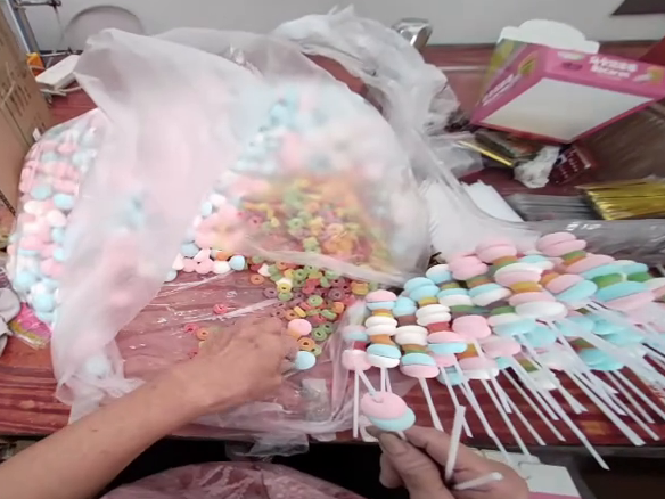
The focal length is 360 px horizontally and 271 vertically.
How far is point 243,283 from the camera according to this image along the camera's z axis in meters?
0.430

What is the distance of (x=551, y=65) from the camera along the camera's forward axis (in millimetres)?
581

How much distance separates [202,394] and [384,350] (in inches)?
7.83

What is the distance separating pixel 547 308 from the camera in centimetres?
38.3

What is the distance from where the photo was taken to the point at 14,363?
269 mm

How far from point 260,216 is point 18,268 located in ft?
0.964

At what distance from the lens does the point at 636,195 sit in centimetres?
63.4

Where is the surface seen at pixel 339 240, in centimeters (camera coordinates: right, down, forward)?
(0.4, -1.2, 43.8)

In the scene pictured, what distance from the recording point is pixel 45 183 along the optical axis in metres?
0.343

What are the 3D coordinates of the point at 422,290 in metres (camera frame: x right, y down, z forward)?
(0.083, 0.057, 0.424)

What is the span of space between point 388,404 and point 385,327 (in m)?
0.151

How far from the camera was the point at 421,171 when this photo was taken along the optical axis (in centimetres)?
54.9

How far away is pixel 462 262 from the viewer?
42.0cm

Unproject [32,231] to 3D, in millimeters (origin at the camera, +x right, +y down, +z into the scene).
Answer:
(-318, -34, 313)

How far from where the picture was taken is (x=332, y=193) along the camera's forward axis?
1.573 ft

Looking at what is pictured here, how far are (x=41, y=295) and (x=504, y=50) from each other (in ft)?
2.519

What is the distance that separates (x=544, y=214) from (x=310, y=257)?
338 mm

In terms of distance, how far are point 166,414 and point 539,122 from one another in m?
0.721
